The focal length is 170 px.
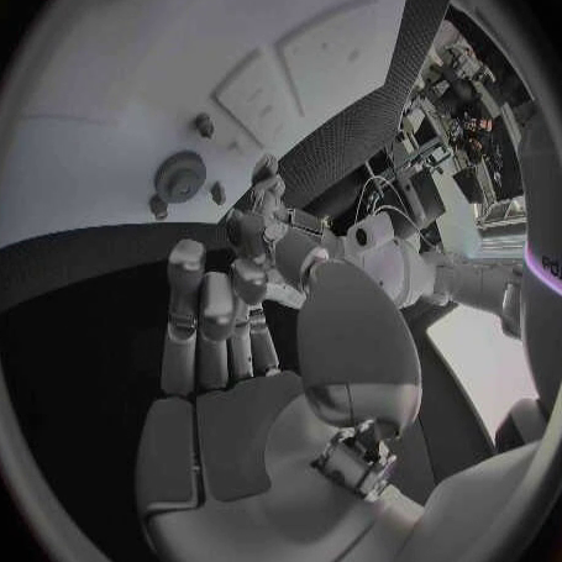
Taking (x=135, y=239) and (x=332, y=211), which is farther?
(x=332, y=211)

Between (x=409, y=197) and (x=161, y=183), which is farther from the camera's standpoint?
(x=409, y=197)

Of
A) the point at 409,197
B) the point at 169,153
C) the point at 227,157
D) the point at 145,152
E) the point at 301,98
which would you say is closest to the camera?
the point at 145,152

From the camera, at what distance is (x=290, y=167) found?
313 millimetres

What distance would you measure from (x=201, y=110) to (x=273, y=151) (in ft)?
0.460

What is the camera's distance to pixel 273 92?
127 millimetres

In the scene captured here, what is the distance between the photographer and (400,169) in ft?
2.923

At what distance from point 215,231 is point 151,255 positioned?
0.510 feet

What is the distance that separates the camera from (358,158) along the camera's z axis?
0.466 m

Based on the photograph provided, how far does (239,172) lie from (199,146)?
9.1 centimetres

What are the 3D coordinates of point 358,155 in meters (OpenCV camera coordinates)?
(0.247, -0.318, 0.436)

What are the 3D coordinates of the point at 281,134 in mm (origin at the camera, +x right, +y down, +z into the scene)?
(0, -163, 197)

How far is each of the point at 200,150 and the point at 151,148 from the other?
0.056 metres

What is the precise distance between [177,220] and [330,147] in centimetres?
33.1

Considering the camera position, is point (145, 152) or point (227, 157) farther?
point (227, 157)

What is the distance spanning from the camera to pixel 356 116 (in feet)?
0.783

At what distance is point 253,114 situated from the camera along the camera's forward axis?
0.140 meters

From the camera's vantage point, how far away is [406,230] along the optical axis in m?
0.991

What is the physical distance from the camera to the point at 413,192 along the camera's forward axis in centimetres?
89.3

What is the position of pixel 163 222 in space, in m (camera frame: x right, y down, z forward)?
(-0.180, -0.071, 0.212)

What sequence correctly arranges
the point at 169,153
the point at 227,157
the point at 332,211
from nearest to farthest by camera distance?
the point at 169,153 < the point at 227,157 < the point at 332,211

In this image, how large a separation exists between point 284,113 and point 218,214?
20.1 centimetres

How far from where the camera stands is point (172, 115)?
94 millimetres
